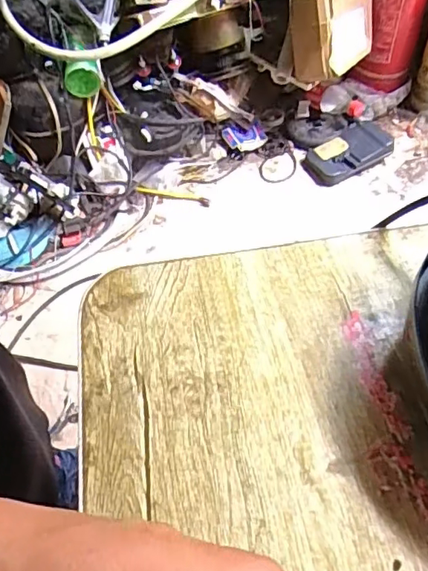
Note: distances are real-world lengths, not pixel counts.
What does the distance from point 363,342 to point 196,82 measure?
0.884 meters

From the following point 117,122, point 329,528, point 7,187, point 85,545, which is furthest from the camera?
point 117,122

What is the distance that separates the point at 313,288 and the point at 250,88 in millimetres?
908

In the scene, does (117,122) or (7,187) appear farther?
(117,122)

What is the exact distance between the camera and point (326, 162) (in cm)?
112.5

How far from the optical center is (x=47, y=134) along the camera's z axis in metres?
1.054

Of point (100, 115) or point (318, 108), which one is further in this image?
point (318, 108)

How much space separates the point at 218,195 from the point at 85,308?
2.588 feet

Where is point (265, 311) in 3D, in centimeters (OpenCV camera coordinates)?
(3.6, 1.8, 38.5)

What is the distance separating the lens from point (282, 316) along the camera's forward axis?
1.257ft

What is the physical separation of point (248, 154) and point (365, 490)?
955 mm

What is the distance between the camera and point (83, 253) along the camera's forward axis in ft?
3.391

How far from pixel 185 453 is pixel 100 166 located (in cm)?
85.7

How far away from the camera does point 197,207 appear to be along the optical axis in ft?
3.628

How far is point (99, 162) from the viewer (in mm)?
1081

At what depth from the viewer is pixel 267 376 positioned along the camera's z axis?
354 mm

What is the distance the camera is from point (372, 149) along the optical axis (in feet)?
3.672

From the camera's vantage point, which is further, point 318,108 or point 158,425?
point 318,108

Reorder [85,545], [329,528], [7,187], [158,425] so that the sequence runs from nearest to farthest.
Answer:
1. [85,545]
2. [329,528]
3. [158,425]
4. [7,187]

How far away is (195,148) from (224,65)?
0.180 meters

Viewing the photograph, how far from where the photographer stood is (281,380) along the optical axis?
1.154 feet

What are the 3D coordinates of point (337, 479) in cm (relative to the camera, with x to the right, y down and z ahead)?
(7.0, 10.9, 31.4)

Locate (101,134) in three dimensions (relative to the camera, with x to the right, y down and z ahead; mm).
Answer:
(-233, -312, 1094)
